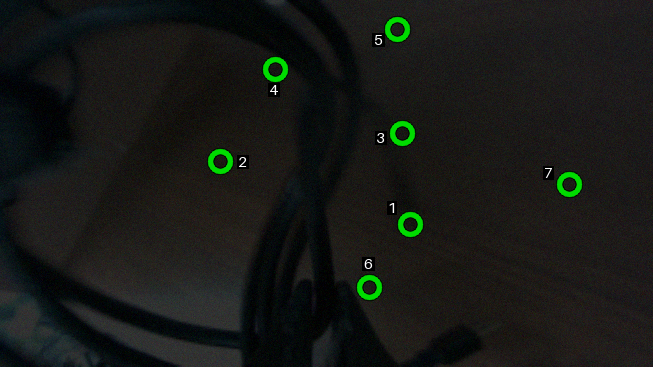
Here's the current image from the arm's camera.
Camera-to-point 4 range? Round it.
Approx. 0.63 m
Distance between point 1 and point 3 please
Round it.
Approx. 0.12 m
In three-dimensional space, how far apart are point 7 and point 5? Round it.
Approx. 0.32 m
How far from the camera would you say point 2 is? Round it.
Approx. 0.60 m
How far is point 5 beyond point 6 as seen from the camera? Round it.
Approx. 0.14 m
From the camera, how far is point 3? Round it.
Approx. 0.40 m
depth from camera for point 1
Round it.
Approx. 0.35 m
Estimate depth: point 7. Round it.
Approx. 0.28 m
